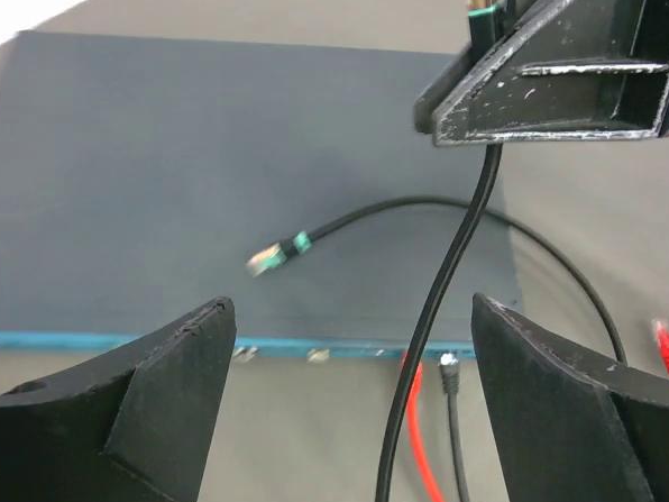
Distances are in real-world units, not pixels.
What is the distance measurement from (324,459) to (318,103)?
0.962ft

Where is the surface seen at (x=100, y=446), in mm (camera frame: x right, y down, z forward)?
(-39, 33, 74)

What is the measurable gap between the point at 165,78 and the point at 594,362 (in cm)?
41.4

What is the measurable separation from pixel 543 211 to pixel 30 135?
1.488 feet

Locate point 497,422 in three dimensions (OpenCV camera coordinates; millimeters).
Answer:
(45, 48, 120)

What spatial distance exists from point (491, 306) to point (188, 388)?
8.7cm

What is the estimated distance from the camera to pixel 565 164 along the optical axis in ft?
1.407

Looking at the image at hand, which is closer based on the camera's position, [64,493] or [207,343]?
[64,493]

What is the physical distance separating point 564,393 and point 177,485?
8.9 cm

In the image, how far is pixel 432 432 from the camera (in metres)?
0.320

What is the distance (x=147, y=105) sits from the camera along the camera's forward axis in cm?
38.5

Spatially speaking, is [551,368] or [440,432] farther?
[440,432]

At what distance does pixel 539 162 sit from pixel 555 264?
11.1cm

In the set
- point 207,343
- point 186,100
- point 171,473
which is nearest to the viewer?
point 171,473

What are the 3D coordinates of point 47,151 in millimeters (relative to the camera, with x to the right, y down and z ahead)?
(-234, -81, 361)

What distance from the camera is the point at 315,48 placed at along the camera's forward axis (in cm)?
42.4

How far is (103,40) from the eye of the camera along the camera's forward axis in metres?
0.414

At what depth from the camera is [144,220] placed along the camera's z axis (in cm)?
33.8

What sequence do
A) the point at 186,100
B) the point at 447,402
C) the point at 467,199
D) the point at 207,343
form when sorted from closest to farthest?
the point at 207,343
the point at 447,402
the point at 467,199
the point at 186,100

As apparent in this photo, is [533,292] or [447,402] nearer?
[447,402]

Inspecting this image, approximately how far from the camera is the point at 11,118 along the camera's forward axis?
0.373 m

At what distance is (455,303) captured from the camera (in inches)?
12.56

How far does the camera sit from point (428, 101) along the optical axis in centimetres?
15.9
